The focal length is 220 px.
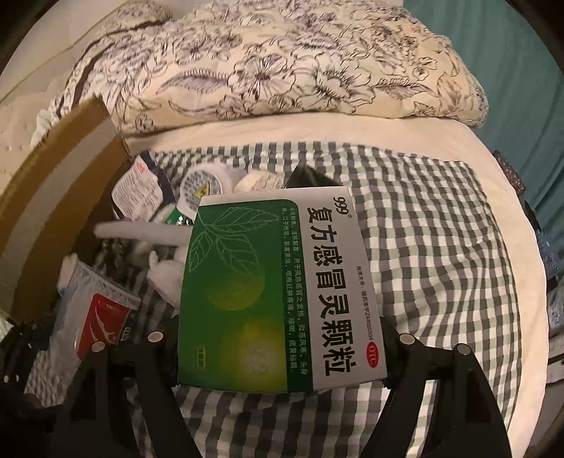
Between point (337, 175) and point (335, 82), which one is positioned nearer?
point (337, 175)

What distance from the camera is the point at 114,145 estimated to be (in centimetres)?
20.6

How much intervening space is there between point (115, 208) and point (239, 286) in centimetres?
23.5

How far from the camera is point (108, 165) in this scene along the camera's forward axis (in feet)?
0.66

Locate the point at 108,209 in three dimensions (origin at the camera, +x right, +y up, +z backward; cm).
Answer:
(-22.5, 3.5, -21.5)

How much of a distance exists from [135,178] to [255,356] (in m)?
0.23

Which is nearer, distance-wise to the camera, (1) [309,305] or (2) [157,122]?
(1) [309,305]

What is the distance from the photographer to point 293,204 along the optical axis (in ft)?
0.32

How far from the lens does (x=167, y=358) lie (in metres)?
0.06

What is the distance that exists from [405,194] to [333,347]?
0.639ft

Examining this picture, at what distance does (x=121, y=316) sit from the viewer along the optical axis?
0.368ft

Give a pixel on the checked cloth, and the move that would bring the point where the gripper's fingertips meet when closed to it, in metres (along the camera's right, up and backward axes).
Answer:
(423, 246), offset (0.129, 0.027, -0.041)

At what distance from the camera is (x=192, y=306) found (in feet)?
0.24

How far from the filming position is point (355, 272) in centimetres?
7.9

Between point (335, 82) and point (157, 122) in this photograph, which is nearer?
point (335, 82)

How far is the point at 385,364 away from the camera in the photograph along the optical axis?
6.1 cm

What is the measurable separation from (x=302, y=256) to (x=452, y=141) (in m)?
0.39

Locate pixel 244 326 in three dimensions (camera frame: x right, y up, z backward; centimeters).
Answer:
(-1.3, -3.1, -7.0)
